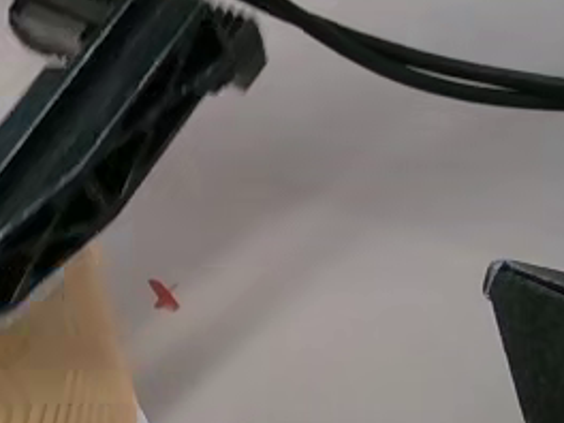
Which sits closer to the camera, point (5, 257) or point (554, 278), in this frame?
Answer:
point (554, 278)
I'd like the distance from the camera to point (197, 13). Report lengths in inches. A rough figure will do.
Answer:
5
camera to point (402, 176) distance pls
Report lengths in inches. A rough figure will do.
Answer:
12
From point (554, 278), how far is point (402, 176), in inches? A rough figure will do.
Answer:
9
